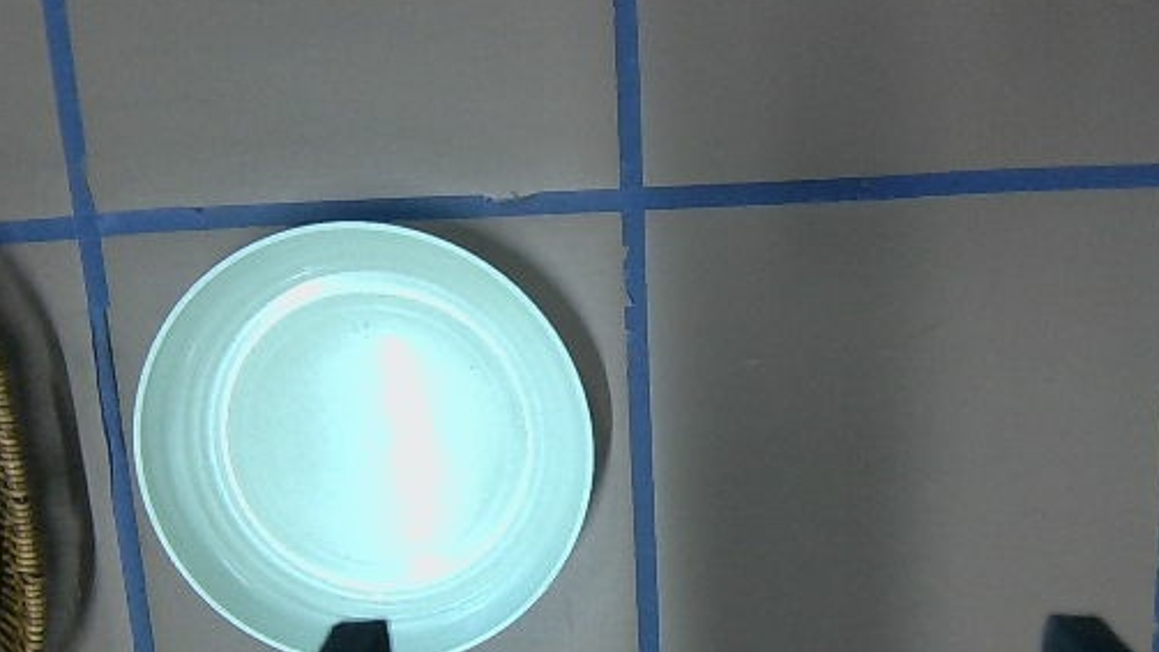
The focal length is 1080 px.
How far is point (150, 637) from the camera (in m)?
0.507
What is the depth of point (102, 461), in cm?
49.0
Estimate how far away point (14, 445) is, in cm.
45.3
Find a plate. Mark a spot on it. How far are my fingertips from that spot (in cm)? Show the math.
Where the fingertips would meet: pixel (713, 651), depth: about 15.9 cm
Plate: pixel (365, 422), depth: about 47.7 cm
Forward = object depth - fingertip depth = 47.7 - 15.9 = 31.8 cm
Right of the fingertips: about -13.1 cm
Down from the fingertips: about -2.4 cm
Total distance = sqrt(forward^2 + right^2 + down^2) = sqrt(31.8^2 + (-13.1)^2 + (-2.4)^2) = 34.5 cm
